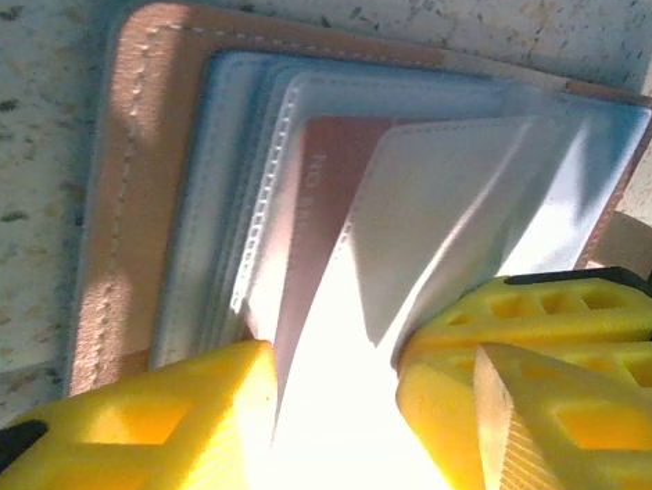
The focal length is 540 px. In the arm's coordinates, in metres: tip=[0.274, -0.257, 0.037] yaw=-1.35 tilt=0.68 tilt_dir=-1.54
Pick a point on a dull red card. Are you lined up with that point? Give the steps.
Dull red card: pixel (326, 188)
Going straight down, the gripper lands at: (320, 311)
Offset right in the picture ≈ 0.002 m
Offset up in the picture ≈ 0.028 m
Picture right, in the arm's axes = (cos(yaw), sin(yaw)) = (cos(-1.35), sin(-1.35)) = (0.219, -0.976)
Picture up, in the arm's axes = (-sin(yaw), cos(yaw)) = (0.976, 0.219)
Move = offset right · picture right + offset up · picture up = 0.002 · (0.219, -0.976) + 0.028 · (0.976, 0.219) = (0.028, 0.004) m
Goal = tip + move = (0.274, -0.257) + (0.028, 0.004) = (0.302, -0.253) m
Length of the move = √(0.028² + 0.004²) = 0.028 m
Lined up (within 0.02 m)? 0.028 ≥ 0.02, so no
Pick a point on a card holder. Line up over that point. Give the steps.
Card holder: pixel (124, 188)
Going straight down, the gripper lands at: (320, 311)
Offset right in the picture ≈ -0.026 m
Offset up in the picture ≈ 0.038 m
Picture right, in the arm's axes = (cos(yaw), sin(yaw)) = (cos(-1.35), sin(-1.35)) = (0.219, -0.976)
Picture up, in the arm's axes = (-sin(yaw), cos(yaw)) = (0.976, 0.219)
Move = offset right · picture right + offset up · picture up = -0.026 · (0.219, -0.976) + 0.038 · (0.976, 0.219) = (0.031, 0.034) m
Goal = tip + move = (0.274, -0.257) + (0.031, 0.034) = (0.305, -0.223) m
Length of the move = √(0.031² + 0.034²) = 0.046 m
Lined up to begin with (within 0.02 m)? 0.046 ≥ 0.02, so no
